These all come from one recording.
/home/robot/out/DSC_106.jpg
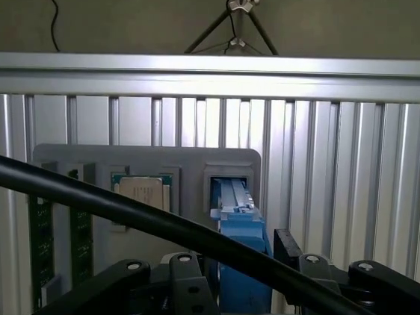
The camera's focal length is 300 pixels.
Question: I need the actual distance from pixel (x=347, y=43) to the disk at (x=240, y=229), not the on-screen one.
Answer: around 1180 mm

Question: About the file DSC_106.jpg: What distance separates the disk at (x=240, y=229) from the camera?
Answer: around 107 mm

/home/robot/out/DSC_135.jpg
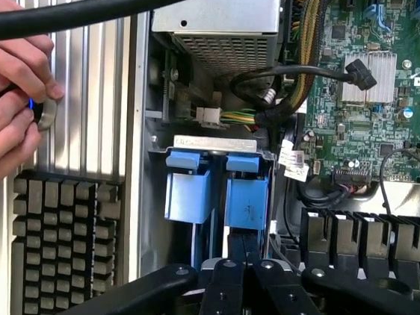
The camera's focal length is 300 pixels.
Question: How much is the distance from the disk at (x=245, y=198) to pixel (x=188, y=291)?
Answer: around 65 mm

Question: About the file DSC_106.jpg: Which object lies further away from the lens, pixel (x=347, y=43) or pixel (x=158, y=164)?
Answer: pixel (x=347, y=43)

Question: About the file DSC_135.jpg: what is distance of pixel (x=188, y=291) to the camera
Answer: around 100 mm

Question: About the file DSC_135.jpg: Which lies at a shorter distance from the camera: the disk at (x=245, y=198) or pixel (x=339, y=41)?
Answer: the disk at (x=245, y=198)

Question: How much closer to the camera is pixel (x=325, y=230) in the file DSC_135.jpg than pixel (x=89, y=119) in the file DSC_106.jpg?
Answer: 61 mm

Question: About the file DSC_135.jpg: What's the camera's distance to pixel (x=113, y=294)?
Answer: around 89 mm

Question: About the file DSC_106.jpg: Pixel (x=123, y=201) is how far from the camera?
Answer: around 76 mm

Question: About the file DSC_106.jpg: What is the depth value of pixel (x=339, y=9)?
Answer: around 1074 mm

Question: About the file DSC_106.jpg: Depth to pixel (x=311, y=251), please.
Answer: around 270 mm

